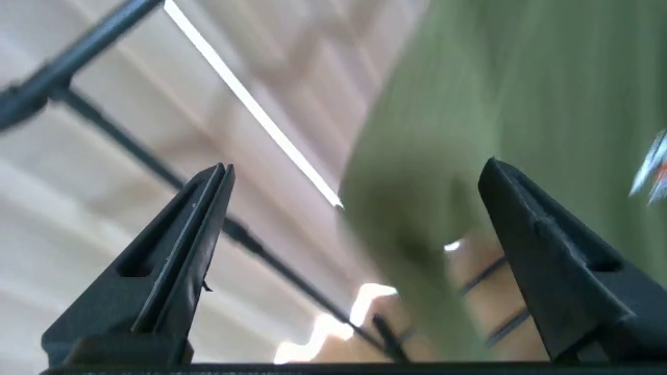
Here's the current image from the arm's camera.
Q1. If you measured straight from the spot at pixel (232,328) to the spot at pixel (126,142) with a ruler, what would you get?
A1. 70.2 cm

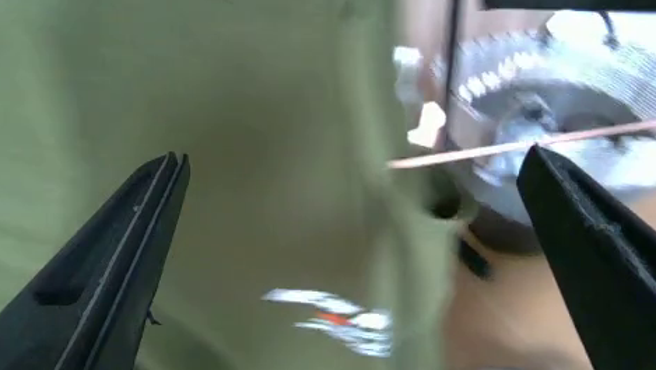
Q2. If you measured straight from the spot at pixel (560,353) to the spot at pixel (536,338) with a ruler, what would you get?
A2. 5.8 cm

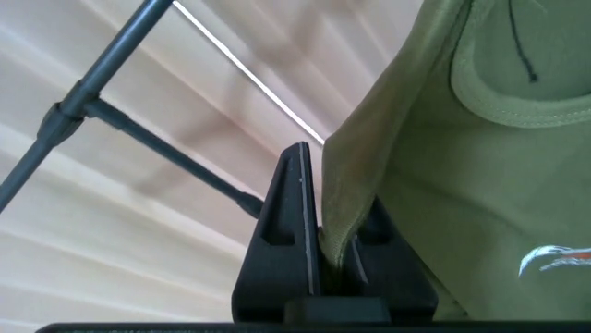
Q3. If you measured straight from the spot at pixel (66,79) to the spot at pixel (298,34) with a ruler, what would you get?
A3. 41.5 cm

